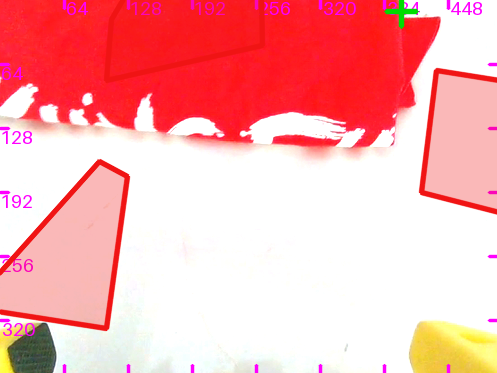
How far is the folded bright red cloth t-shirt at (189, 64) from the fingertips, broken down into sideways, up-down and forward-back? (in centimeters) To bring the fingertips to the folded bright red cloth t-shirt at (189, 64), the gripper must move 2.2 cm to the left, 5.9 cm up and 13.6 cm forward.
